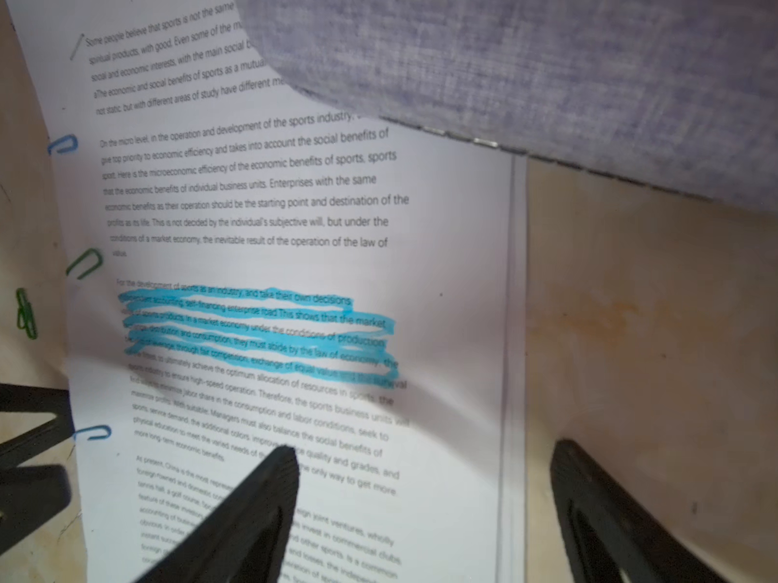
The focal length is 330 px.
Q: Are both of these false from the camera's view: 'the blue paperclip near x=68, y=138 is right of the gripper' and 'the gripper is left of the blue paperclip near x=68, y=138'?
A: yes
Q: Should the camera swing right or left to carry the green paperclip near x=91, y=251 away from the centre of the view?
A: right
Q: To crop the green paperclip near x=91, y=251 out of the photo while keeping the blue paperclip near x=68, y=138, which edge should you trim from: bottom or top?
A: bottom
